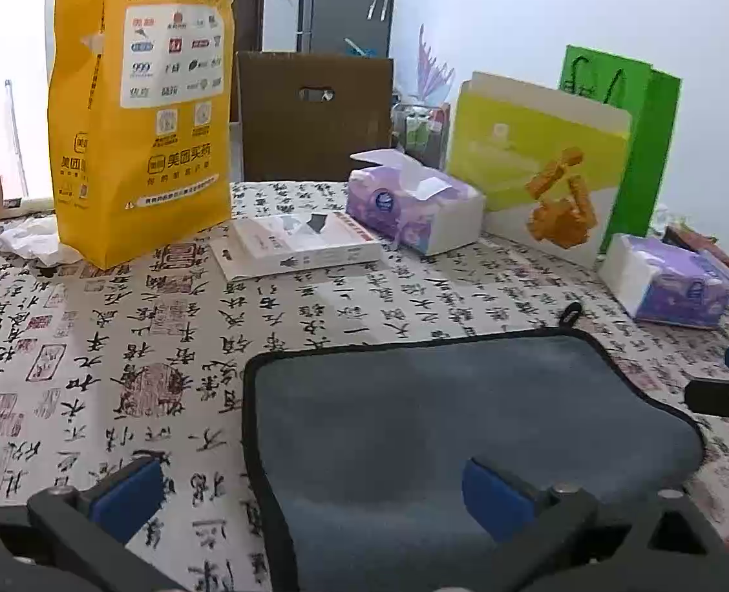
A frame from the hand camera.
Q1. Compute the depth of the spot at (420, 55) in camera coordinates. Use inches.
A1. about 93.3 in

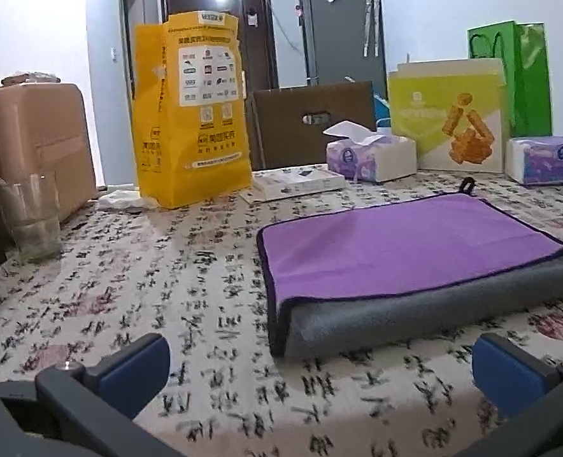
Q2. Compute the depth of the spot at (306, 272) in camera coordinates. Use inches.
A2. about 17.0 in

